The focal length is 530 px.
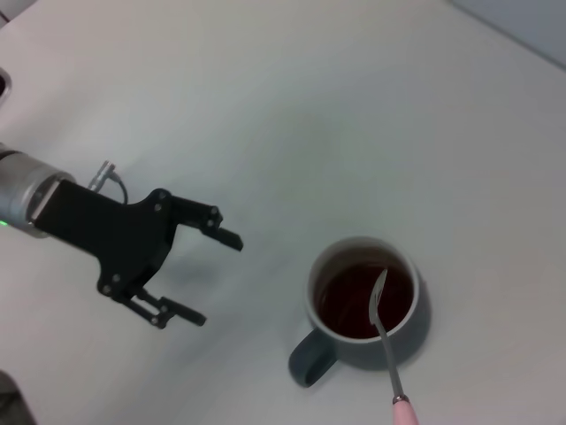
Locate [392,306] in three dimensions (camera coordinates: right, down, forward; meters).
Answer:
(0.081, 0.073, 0.419)

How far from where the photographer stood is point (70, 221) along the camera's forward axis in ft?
1.334

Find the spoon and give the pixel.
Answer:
(387, 341)

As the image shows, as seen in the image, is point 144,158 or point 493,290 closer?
point 493,290

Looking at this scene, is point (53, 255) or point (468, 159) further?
point (53, 255)

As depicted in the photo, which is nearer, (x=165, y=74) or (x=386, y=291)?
(x=386, y=291)

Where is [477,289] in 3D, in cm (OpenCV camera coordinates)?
(15.1, 6.1, 43.1)

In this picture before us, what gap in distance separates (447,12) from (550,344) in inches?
13.50

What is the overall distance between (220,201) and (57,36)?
348 mm

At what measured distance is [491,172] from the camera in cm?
47.1

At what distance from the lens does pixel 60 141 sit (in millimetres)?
607

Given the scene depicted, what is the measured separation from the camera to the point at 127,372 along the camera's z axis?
473 millimetres

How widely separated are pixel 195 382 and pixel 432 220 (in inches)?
9.63

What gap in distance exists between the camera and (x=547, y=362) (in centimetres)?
39.7

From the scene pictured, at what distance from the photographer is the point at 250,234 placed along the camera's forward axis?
1.642 feet

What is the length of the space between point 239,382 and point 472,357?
0.187 m

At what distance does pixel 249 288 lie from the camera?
0.478 metres

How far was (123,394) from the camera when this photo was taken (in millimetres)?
465

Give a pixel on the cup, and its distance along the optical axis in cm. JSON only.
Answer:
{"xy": [363, 305], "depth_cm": 43.0}
